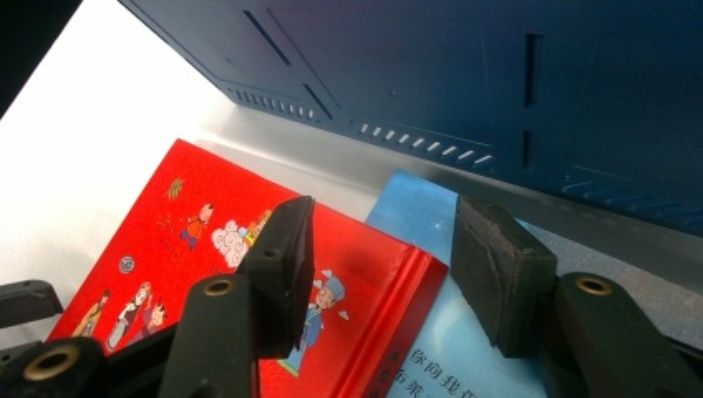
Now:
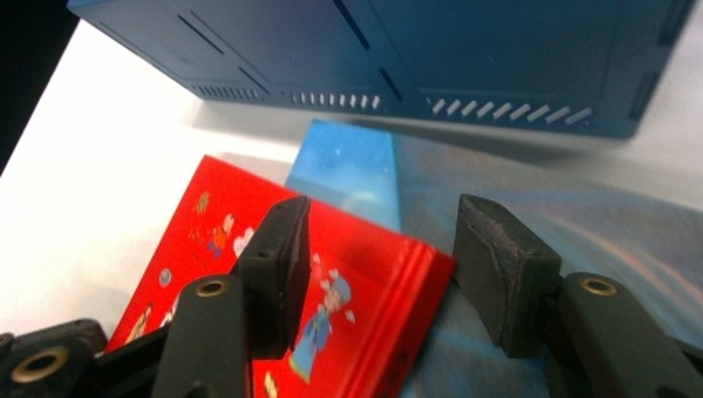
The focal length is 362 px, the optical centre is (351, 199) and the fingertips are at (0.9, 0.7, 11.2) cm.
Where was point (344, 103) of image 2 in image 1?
[432, 150]
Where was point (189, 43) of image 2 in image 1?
[245, 45]
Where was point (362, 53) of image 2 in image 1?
[513, 109]
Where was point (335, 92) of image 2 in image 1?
[430, 137]
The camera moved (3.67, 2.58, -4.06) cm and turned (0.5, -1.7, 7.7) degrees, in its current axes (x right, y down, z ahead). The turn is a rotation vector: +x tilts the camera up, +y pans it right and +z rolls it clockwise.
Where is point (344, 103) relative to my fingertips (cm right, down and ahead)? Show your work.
Match in image 1: (432, 150)
Lens distortion: small
With the camera's turn undone = (432, 150) rotated by (-0.5, 1.7, -7.7) degrees = (436, 142)
Parallax in x = 436 - 344 = 92 px
Pixels from centre = 436 - 351 = 85 px
Depth = (focal length · move right - pixels from centre · move ahead) / parallax = (362 · 3.67 - 85 · (-4.06)) / 92 = (1328.54 - (-345.1)) / 92 = 1673.64 / 92 = 18.2 cm
Right of the camera = (x - centre x) · depth / focal length = (344 - 351) · 18.2 / 362 = -0.4 cm
Down from the camera = (y - centre y) · depth / focal length = (103 - 199) · 18.2 / 362 = -4.8 cm
Offset = (right, down, depth) - fingertips = (-0.4, -4.8, 18.2) - (0.9, 0.7, 11.2) = (-1.3, -5.5, 7.0) cm
Between the fingers? no
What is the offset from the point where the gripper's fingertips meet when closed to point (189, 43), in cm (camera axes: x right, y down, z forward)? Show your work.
Match in image 1: (245, 45)
Lens distortion: small
With the camera's turn undone = (245, 45) rotated by (-0.5, 1.7, -7.7) degrees = (238, 65)
Parallax in x = 238 - 189 = 49 px
Pixels from centre = 238 - 351 = -113 px
Depth = (focal length · move right - pixels from centre · move ahead) / parallax = (362 · 3.67 - (-113) · (-4.06)) / 49 = (1328.54 - 458.78) / 49 = 869.76 / 49 = 17.8 cm
Right of the camera = (x - centre x) · depth / focal length = (189 - 351) · 17.8 / 362 = -8.0 cm
Down from the camera = (y - centre y) · depth / focal length = (43 - 199) · 17.8 / 362 = -7.7 cm
Offset = (right, down, depth) - fingertips = (-8.0, -7.7, 17.8) - (0.9, 0.7, 11.2) = (-8.9, -8.4, 6.6) cm
Between the fingers? no
